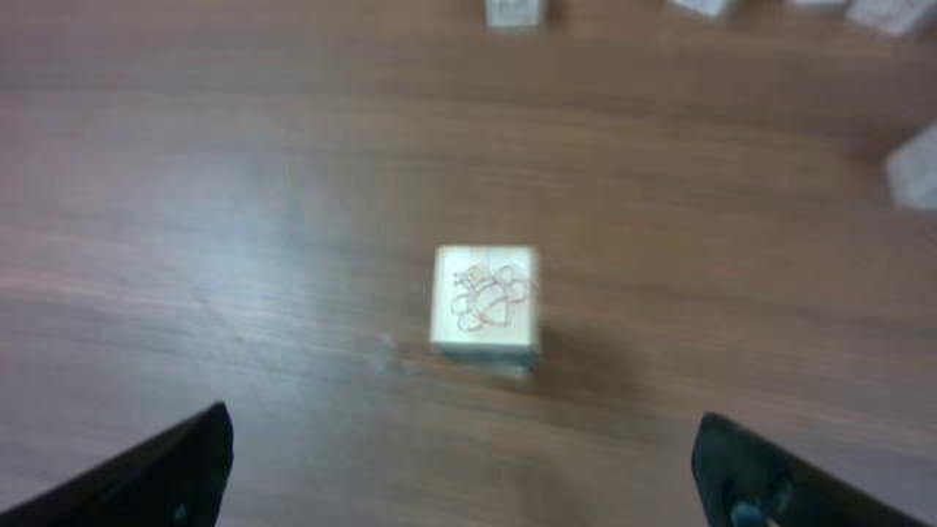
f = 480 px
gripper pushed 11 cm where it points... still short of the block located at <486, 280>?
no
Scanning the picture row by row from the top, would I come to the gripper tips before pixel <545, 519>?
yes
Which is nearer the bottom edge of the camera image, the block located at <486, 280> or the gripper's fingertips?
the gripper's fingertips
